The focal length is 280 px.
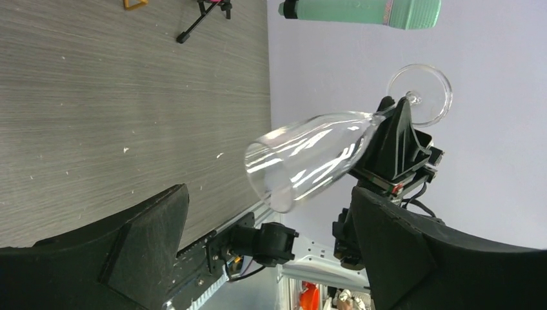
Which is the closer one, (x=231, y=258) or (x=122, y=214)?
(x=122, y=214)

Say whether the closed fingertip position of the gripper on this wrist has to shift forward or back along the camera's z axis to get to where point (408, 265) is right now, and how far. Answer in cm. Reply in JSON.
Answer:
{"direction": "back", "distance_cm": 6.4}

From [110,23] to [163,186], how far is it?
0.809 feet

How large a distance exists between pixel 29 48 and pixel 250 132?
0.49 m

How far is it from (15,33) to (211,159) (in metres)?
0.36

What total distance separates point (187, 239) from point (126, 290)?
18.07 inches

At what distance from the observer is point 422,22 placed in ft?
1.25

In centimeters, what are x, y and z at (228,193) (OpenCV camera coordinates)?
(-10.4, 8.7, 64.4)

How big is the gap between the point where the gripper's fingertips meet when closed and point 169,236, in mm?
53

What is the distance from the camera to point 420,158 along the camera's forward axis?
32.4 cm

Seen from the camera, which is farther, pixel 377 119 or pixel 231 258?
pixel 231 258

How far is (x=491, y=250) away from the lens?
0.199 feet

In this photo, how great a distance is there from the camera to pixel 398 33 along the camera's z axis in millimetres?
722

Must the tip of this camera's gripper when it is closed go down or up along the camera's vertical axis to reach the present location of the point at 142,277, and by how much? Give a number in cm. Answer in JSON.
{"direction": "down", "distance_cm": 2.4}

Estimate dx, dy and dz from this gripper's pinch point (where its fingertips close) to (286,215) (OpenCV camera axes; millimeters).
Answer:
(47, 182, 787)

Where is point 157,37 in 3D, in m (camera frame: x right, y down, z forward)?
(-0.185, -0.187, 0.440)

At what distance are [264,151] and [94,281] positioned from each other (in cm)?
13.1

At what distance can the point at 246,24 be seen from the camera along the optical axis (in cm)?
70.5

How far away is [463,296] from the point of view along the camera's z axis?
62 mm

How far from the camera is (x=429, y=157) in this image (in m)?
0.37

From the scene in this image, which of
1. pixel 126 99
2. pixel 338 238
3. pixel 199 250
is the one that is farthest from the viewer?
pixel 199 250

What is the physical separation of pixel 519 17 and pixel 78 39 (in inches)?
34.00

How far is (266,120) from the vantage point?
834 millimetres

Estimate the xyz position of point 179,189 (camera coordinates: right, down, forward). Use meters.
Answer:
(-0.046, 0.016, 0.135)

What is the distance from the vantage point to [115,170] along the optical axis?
1.238ft

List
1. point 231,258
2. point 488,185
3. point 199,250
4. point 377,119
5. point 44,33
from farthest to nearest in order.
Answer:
point 488,185, point 231,258, point 199,250, point 44,33, point 377,119
